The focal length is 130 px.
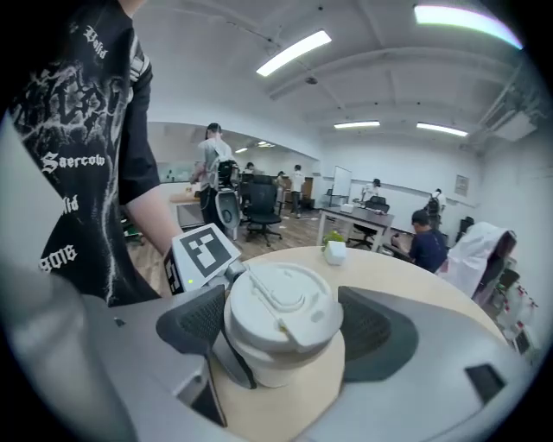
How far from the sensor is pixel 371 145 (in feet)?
11.748

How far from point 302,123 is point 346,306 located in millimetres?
5431

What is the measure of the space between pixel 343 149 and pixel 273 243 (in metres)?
4.592

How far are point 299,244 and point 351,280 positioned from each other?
80.64 inches

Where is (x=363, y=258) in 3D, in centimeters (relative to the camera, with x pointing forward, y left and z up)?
(51.7, -37.7, -16.0)

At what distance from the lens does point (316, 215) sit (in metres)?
4.778

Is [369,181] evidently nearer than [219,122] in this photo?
No

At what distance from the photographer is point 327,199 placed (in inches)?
202.01

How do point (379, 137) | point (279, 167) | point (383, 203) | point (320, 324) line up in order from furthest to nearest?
point (279, 167), point (379, 137), point (383, 203), point (320, 324)

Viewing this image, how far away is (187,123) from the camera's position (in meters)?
2.036

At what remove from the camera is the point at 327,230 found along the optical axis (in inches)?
129.47

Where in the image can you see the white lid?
(281, 306)

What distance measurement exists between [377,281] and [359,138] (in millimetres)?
5430

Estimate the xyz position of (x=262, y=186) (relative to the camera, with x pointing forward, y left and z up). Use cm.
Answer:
(240.9, 31.8, 68.2)

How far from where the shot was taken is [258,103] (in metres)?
2.806

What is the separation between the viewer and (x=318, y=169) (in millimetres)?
5339

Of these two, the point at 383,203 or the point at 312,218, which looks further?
the point at 312,218

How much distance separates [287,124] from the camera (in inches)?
143.28
